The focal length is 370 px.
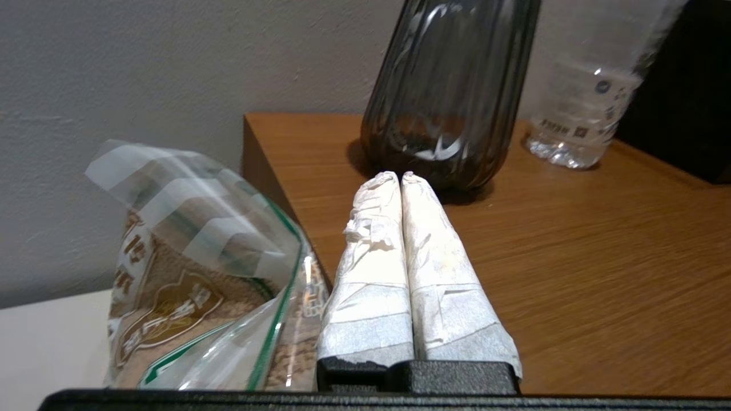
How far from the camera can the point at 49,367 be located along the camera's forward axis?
23.8 centimetres

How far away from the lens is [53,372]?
0.777ft

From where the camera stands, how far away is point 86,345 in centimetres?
25.6

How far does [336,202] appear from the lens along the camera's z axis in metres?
0.190
